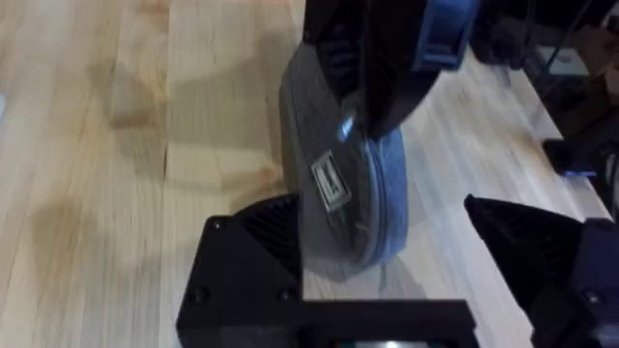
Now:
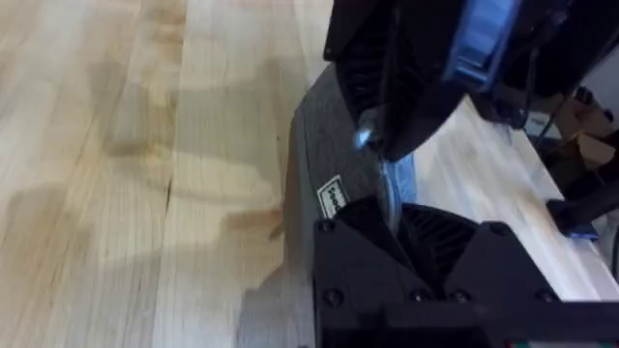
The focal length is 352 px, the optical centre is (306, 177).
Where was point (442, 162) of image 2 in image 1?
[433, 110]
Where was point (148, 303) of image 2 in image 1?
[155, 256]
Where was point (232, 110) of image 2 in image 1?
[221, 75]
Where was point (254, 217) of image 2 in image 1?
[247, 175]
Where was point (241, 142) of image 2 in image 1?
[231, 106]
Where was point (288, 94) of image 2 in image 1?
[275, 54]
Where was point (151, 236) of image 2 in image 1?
[153, 198]
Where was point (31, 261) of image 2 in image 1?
[51, 226]
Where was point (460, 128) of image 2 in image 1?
[455, 74]
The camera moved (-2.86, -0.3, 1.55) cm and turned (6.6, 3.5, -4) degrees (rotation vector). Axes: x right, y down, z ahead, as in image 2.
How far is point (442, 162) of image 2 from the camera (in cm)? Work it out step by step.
Match in image 1: (433, 110)
Lens distortion: small
Without the rotation = (433, 110) rotated by (-6.6, -3.5, 4) degrees = (410, 160)
Shift in x = 410 − 442 = -32 px
Pixels from centre = 410 − 306 = 104 px
Depth = (focal length × move right − pixels from centre × move ahead) ÷ shift = (352 × (-2.86) − 104 × 1.55) ÷ (-32) = (-1006.72 − 161.2) ÷ (-32) = -1167.92 ÷ (-32) = 36.5 cm
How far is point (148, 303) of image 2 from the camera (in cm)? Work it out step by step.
Match in image 1: (155, 256)
Lens distortion: small
Without the rotation = (155, 256) rotated by (-6.6, -3.5, 4) degrees = (116, 291)
Shift in x = 116 − 148 = -32 px
Pixels from centre = 116 − 306 = -190 px
Depth = (focal length × move right − pixels from centre × move ahead) ÷ shift = (352 × (-2.86) − (-190) × 1.55) ÷ (-32) = (-1006.72 − (-294.5)) ÷ (-32) = -712.22 ÷ (-32) = 22.3 cm
